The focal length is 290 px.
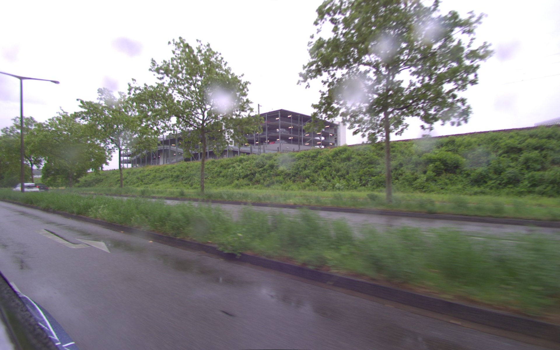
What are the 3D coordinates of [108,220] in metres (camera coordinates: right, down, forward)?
(-5.55, 1.52, 9.68)

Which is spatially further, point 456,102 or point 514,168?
point 514,168

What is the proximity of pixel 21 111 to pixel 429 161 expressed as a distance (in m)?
34.8

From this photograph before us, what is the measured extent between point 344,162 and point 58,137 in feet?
127

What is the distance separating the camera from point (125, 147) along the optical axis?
109 ft

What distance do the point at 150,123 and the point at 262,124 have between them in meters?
8.15

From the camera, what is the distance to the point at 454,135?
30.2 metres

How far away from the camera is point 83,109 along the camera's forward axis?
28768 mm

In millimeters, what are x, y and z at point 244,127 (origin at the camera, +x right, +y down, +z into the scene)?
(-2293, -3347, 21731)

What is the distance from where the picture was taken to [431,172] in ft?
80.3

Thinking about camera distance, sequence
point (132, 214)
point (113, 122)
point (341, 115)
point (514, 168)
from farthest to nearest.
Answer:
1. point (113, 122)
2. point (514, 168)
3. point (341, 115)
4. point (132, 214)

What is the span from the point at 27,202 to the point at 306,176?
961 inches

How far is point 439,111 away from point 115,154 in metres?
35.7

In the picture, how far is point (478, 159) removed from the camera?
2348cm

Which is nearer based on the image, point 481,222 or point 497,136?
point 481,222

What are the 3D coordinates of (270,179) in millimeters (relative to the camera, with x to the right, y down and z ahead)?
(-658, 736, 37716)

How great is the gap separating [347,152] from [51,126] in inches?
1593

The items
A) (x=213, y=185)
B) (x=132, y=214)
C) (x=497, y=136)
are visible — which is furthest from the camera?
(x=213, y=185)

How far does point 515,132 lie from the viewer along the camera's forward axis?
25.4 m

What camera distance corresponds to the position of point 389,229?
13.2 meters

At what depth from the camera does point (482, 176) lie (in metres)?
21.6

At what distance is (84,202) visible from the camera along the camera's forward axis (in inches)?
562

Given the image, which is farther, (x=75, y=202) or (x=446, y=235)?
(x=75, y=202)
